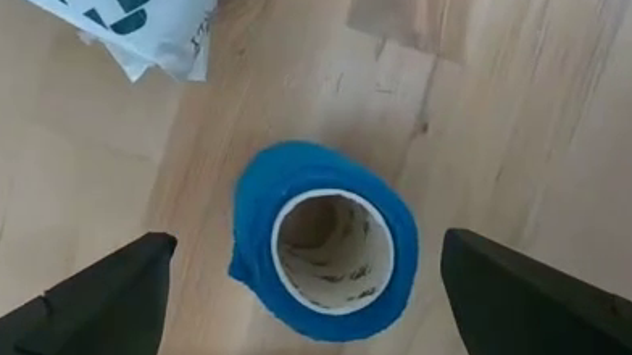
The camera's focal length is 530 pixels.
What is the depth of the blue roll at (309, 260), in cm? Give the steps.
Real size ≈ 4.0 cm
Edges: (274, 314), (369, 172)
Size in pixels = √((369 − 274)² + (314 − 172)²) = 171 px
Distance = focal length × real size / size in pixels = 530 × 4.0 / 171 = 12.4 cm
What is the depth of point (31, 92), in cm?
16.6
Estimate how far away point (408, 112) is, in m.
0.172
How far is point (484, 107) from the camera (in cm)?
17.3
